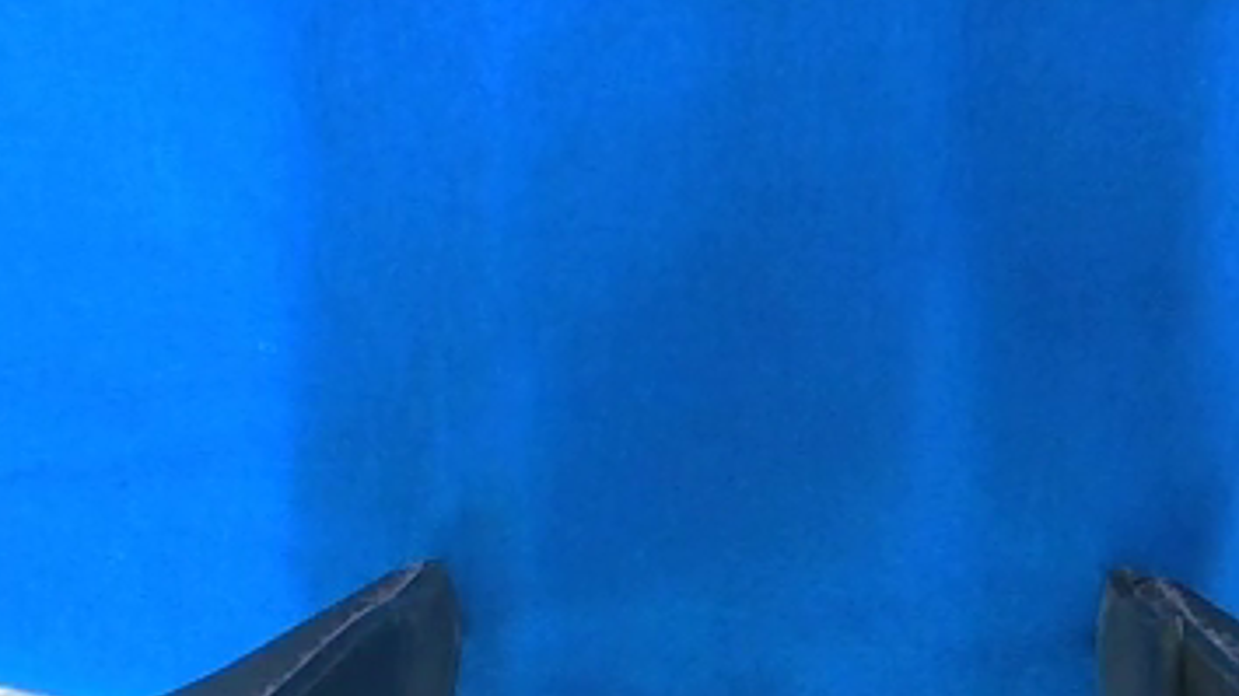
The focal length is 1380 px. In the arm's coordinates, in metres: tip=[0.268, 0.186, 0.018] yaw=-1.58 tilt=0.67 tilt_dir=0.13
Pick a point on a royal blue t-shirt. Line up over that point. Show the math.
Royal blue t-shirt: pixel (803, 215)
Going straight down, the gripper lands at: (782, 609)
Offset right in the picture ≈ 0.002 m
Offset up in the picture ≈ 0.043 m
Picture right, in the arm's axes = (cos(yaw), sin(yaw)) = (cos(-1.58), sin(-1.58)) = (-0.009, -1.000)
Picture up, in the arm's axes = (-sin(yaw), cos(yaw)) = (1.000, -0.009)
Move = offset right · picture right + offset up · picture up = 0.002 · (-0.009, -1.000) + 0.043 · (1.000, -0.009) = (0.043, -0.002) m
Goal = tip + move = (0.268, 0.186) + (0.043, -0.002) = (0.311, 0.184) m
Distance to move = √(0.043² + (-0.002)²) = 0.043 m
Already lined up (within 0.02 m)? 0.043 ≥ 0.02, so no
